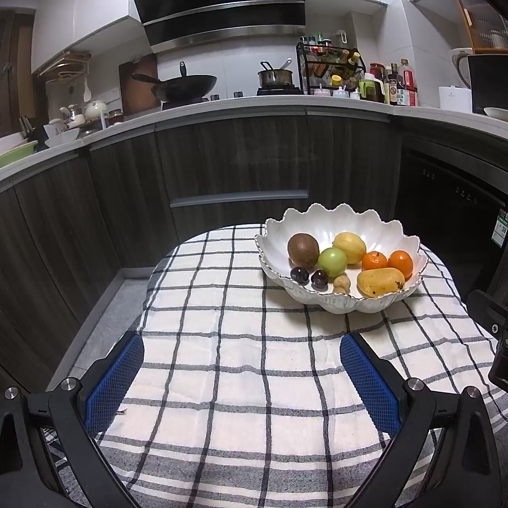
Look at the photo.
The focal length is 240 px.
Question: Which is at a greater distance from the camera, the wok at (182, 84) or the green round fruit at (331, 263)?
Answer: The wok.

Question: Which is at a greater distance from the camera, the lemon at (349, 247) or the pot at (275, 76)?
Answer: The pot.

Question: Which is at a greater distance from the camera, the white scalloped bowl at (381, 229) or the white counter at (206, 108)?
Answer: The white counter.

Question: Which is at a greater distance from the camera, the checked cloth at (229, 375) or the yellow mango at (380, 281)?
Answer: The yellow mango.

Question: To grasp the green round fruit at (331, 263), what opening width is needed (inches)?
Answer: Around 1.8 in.

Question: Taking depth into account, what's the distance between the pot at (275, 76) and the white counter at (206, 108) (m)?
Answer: Around 0.409 m.

